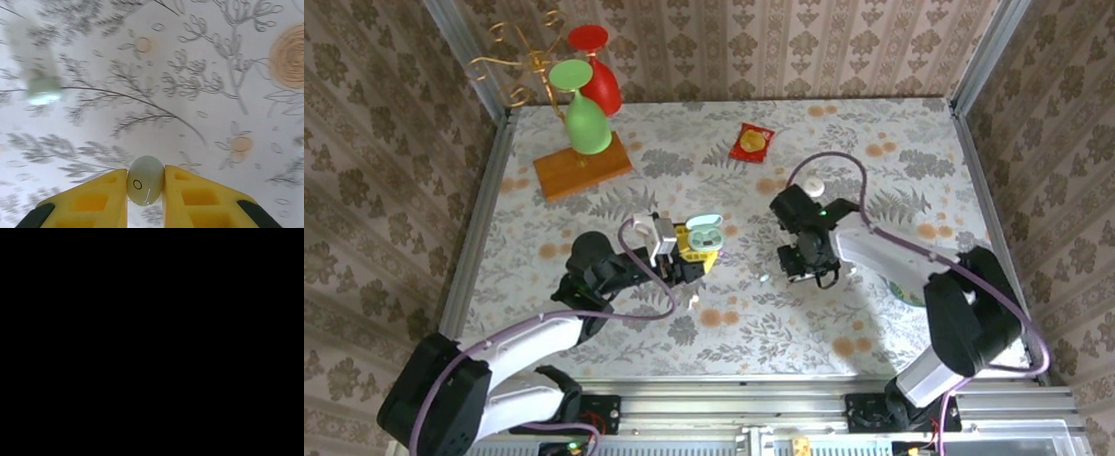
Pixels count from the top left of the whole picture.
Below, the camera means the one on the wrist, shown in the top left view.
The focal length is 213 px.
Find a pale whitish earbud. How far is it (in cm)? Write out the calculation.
Pixel: (145, 179)
Opposite edges: (145, 156), (145, 206)
Span in pixels = 206 - 156 = 50 px
Physical span ≈ 1.9 cm
Distance from the camera = focal length × physical span / span in pixels = 213 × 1.9 / 50 = 8.1 cm
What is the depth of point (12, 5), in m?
0.124
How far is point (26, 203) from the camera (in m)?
0.161
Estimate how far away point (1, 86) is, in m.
0.137
